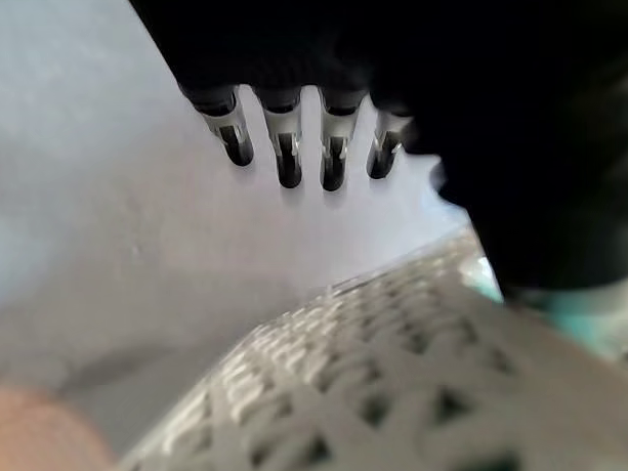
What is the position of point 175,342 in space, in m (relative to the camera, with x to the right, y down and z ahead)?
(-0.198, 0.153, 0.445)

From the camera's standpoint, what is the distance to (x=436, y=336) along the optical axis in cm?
12.2

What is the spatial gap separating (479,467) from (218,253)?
406mm

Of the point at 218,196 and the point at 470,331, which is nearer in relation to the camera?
the point at 470,331

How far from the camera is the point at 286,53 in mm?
73

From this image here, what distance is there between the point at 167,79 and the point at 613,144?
0.458m

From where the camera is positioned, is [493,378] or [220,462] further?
[220,462]

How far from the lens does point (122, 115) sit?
0.423 meters

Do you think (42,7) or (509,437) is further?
(42,7)

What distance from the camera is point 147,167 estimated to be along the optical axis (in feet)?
1.400

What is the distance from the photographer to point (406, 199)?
1.374ft

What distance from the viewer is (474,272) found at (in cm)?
17.7

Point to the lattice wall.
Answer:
(391, 392)

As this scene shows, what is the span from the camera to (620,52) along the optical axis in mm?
74

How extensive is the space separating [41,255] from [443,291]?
52.3cm

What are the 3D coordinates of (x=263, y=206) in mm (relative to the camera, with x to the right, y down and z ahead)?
(-68, -38, 426)

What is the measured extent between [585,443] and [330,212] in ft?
1.225

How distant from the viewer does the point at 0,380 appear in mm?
459
